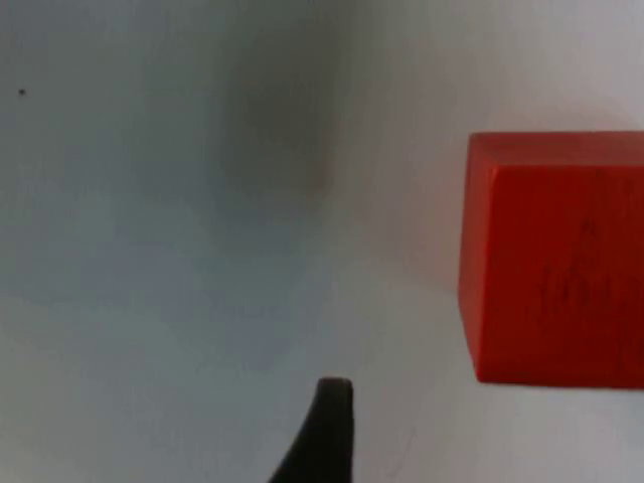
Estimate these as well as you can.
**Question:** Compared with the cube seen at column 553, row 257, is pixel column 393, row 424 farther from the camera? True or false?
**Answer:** True.

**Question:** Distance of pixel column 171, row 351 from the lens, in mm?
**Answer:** 212 mm.

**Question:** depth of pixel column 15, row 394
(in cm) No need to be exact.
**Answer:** 23 cm.

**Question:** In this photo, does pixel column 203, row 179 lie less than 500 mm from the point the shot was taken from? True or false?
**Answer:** True.

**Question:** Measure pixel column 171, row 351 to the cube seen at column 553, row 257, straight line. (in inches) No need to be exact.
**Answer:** 5 in.

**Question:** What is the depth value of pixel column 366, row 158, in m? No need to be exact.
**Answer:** 0.18 m.

